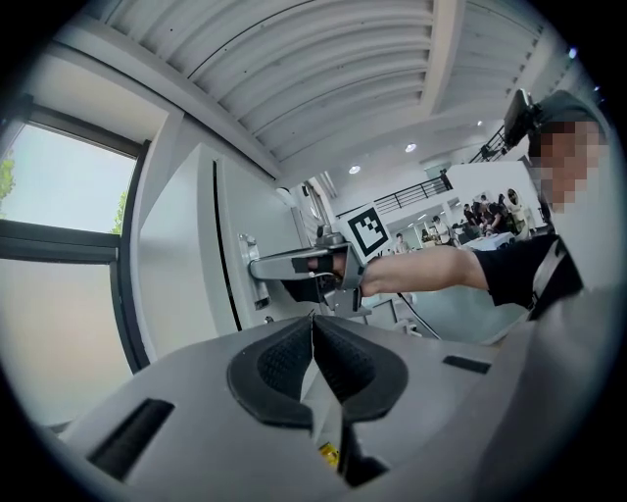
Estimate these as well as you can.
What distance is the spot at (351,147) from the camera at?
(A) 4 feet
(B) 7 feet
(A) 4 feet
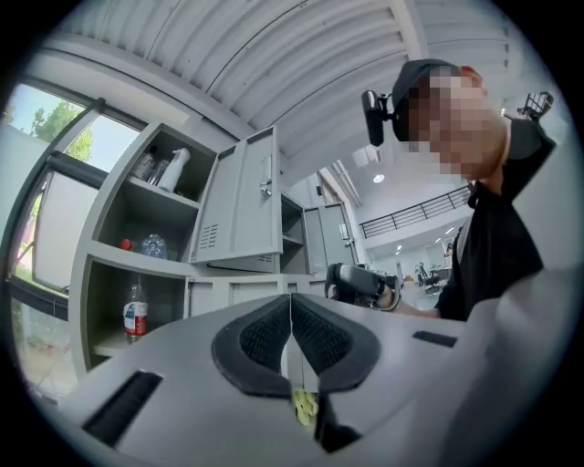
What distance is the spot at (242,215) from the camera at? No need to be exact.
1 foot
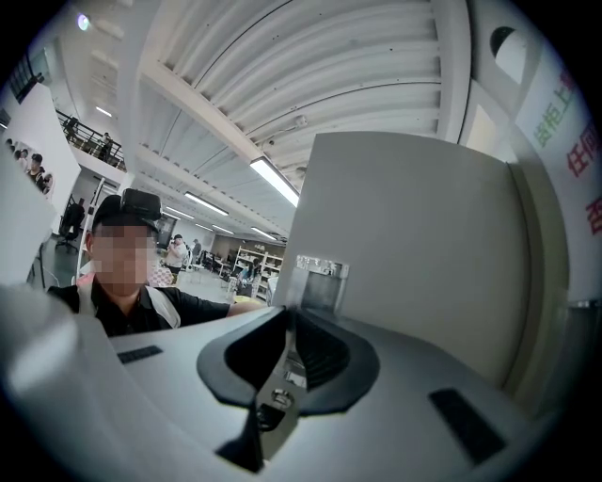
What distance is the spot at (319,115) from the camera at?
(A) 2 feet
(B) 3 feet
(B) 3 feet
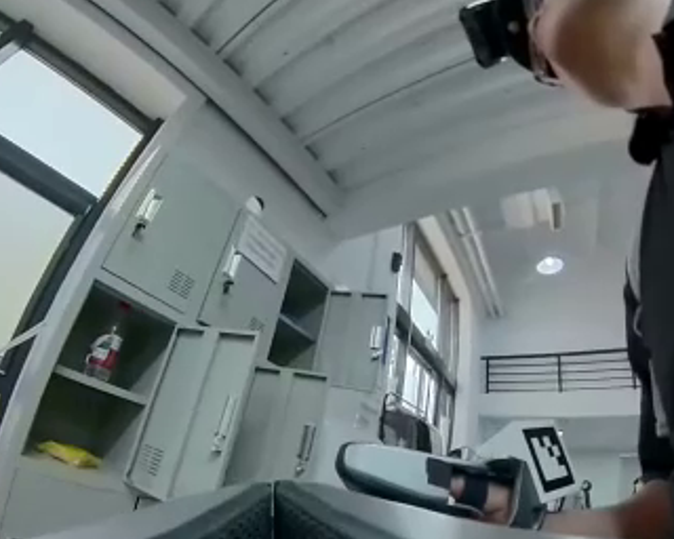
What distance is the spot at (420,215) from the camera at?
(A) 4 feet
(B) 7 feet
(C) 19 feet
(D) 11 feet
(B) 7 feet
